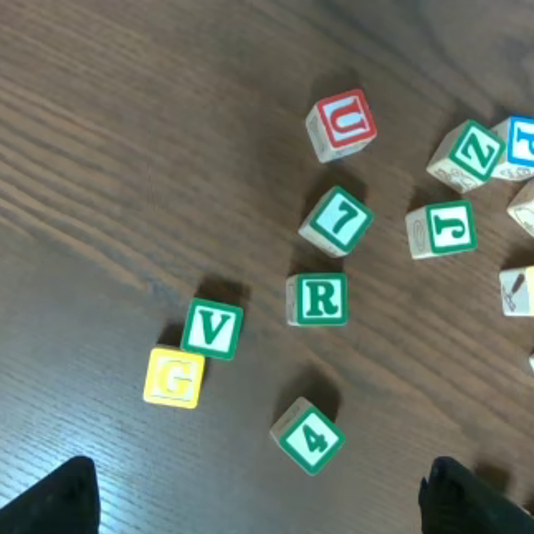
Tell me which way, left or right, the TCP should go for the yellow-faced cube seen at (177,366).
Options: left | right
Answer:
left
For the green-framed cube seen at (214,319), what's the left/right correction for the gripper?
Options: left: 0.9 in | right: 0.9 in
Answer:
left: 0.9 in
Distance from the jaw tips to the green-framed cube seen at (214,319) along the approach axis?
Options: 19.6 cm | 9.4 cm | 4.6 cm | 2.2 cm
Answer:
19.6 cm
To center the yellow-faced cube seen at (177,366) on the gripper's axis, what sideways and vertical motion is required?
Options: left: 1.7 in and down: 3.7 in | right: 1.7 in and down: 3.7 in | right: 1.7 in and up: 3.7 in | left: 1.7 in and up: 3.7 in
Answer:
left: 1.7 in and down: 3.7 in
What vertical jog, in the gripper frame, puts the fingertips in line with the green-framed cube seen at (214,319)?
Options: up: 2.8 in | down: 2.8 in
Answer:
down: 2.8 in
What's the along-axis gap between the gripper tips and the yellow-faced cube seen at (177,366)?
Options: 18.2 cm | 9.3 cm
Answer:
18.2 cm
